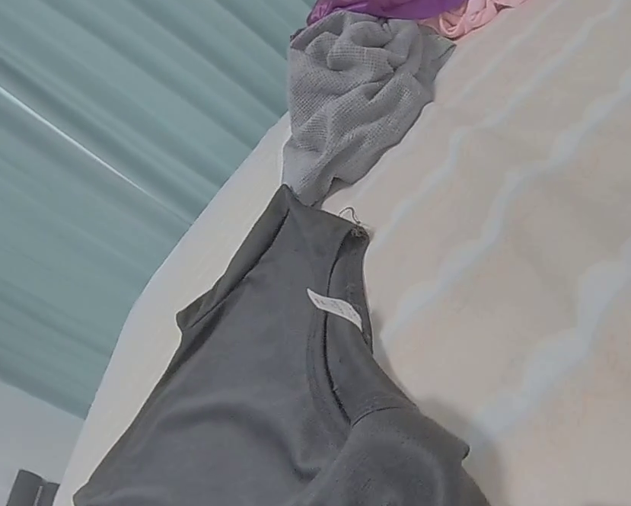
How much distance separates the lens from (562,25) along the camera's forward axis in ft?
0.82

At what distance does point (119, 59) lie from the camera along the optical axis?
4.676ft

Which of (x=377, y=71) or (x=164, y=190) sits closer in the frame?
(x=377, y=71)

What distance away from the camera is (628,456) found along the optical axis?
77 millimetres

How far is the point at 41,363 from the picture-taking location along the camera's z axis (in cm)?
209.4

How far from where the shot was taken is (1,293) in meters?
1.85

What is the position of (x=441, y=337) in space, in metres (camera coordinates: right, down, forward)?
(0.055, 0.036, 0.163)

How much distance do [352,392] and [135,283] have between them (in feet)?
6.42

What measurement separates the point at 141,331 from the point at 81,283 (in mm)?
1240

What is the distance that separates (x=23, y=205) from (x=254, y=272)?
185.6 centimetres

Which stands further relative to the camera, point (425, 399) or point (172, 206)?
point (172, 206)

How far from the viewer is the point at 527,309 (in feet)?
0.45

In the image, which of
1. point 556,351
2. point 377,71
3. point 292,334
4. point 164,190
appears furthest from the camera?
point 164,190

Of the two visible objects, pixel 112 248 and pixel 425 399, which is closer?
pixel 425 399

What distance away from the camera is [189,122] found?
156.9 cm

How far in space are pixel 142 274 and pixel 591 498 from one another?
2022 millimetres

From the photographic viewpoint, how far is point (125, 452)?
0.42m

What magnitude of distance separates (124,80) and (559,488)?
177.6 centimetres

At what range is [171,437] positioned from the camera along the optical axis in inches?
12.97

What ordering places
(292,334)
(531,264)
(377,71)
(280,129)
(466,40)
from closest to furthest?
(531,264)
(292,334)
(377,71)
(466,40)
(280,129)

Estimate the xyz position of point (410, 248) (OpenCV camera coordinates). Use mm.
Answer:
(54, -3, 222)

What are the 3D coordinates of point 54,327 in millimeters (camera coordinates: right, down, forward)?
(-1474, 359, 1989)

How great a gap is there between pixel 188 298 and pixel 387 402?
0.55 m
